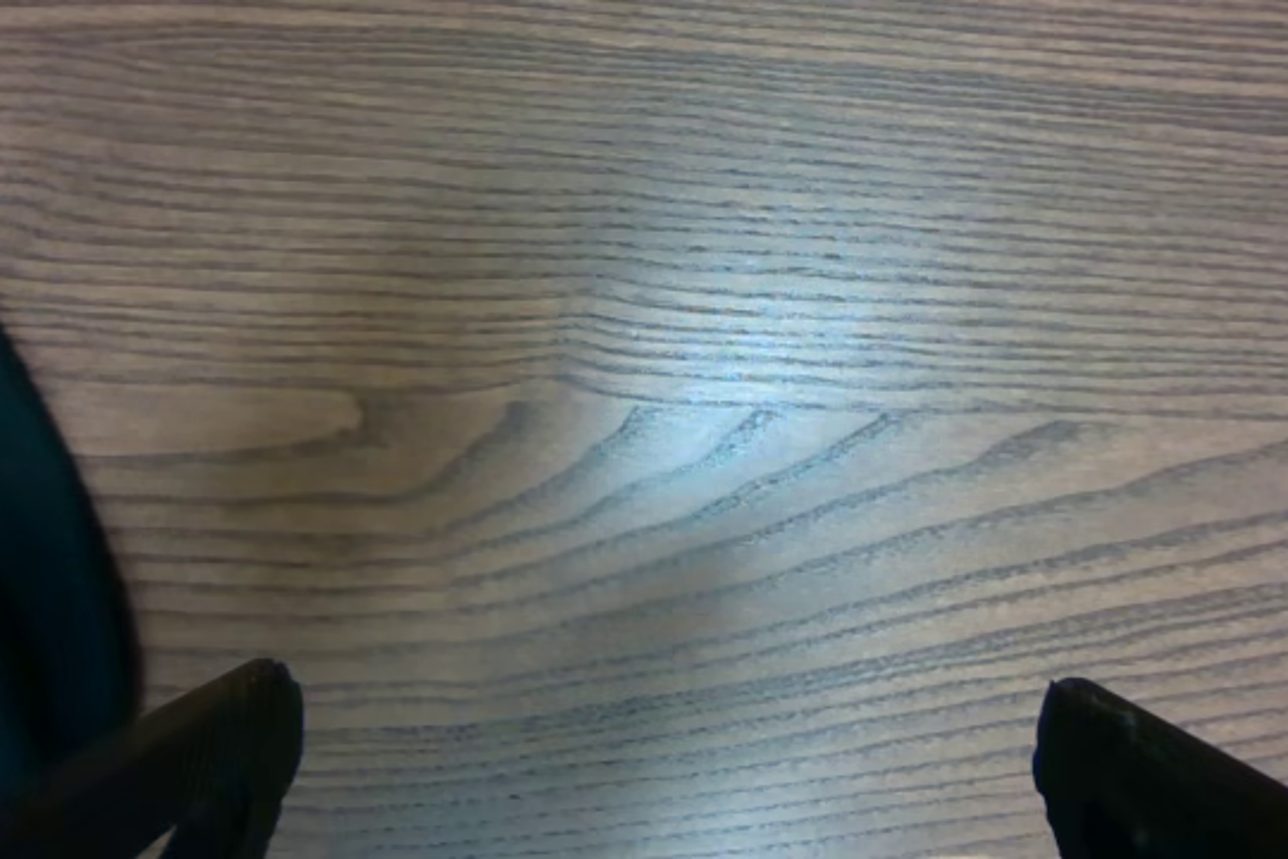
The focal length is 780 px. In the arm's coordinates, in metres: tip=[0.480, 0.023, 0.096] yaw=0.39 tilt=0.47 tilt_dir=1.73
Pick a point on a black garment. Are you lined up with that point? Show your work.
Black garment: pixel (22, 643)
Where the gripper would land: (625, 566)
Offset right in the image ≈ -0.127 m
Offset up in the image ≈ -0.012 m
Image right, in the arm's axes = (cos(yaw), sin(yaw)) = (cos(0.39), sin(0.39)) = (0.925, 0.380)
Image up, in the arm's axes = (-sin(yaw), cos(yaw)) = (-0.380, 0.925)
Move = offset right · image right + offset up · image up = -0.127 · (0.925, 0.380) + (-0.012) · (-0.380, 0.925) = (-0.113, -0.059) m
Goal = tip + move = (0.480, 0.023) + (-0.113, -0.059) = (0.367, -0.036) m
Length of the move = √((-0.113)² + (-0.059)²) = 0.127 m
Lined up (within 0.02 m)? 0.127 ≥ 0.02, so no
